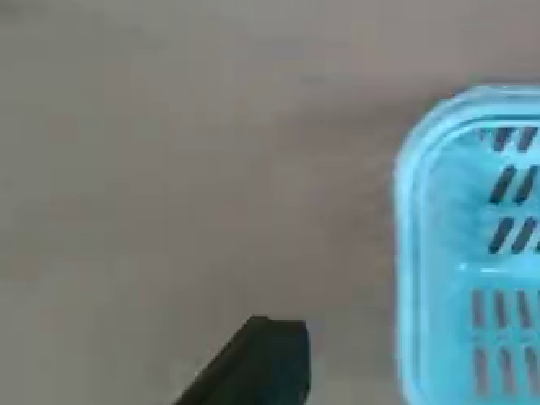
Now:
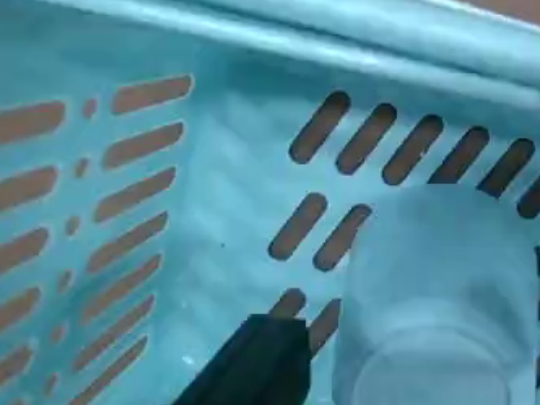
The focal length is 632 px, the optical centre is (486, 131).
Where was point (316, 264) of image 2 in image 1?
[515, 201]
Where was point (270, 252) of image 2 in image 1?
[491, 201]
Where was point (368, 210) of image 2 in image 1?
[538, 167]
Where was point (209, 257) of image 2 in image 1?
[460, 210]
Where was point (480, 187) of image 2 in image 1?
out of view
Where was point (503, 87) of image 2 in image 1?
out of view
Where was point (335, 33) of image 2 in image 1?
out of view
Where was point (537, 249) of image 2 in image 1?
out of view
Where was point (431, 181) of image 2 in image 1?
out of view
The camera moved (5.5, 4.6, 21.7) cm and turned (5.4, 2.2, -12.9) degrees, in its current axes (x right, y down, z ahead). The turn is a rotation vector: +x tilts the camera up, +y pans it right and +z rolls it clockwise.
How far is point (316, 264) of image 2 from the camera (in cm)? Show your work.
Same point in image 1: (515, 201)
Lens distortion: small
With the camera's turn undone = (515, 201) rotated by (-5.4, -2.2, 12.9) degrees = (468, 264)
Parallax in x = 468 - 316 = 152 px
Pixels from centre = 468 - 486 = -18 px
Depth = (focal length * move right - pixels from centre * move ahead) / parallax = (632 * 5.5 - (-18) * 21.7) / 152 = (3476 - (-390.6)) / 152 = 3866.6 / 152 = 25.4 cm
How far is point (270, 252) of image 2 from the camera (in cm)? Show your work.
Same point in image 1: (491, 201)
Lens distortion: small
With the camera's turn undone = (491, 201) rotated by (-5.4, -2.2, 12.9) degrees = (444, 258)
Parallax in x = 444 - 270 = 174 px
Pixels from centre = 444 - 486 = -42 px
Depth = (focal length * move right - pixels from centre * move ahead) / parallax = (632 * 5.5 - (-42) * 21.7) / 174 = (3476 - (-911.4)) / 174 = 4387.4 / 174 = 25.2 cm
